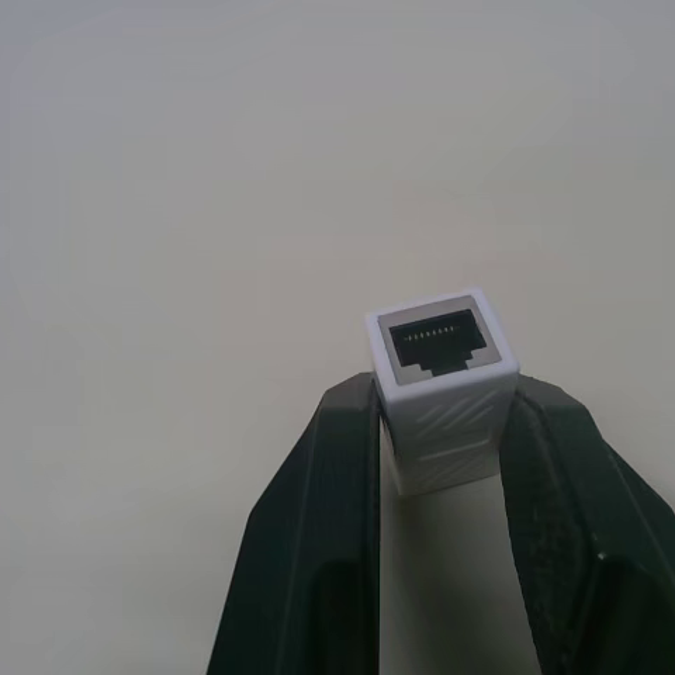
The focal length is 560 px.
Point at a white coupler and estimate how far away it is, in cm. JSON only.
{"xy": [442, 387], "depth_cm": 8.4}
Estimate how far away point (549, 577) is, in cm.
6.8
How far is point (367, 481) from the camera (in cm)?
6.7
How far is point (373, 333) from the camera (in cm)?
9.1
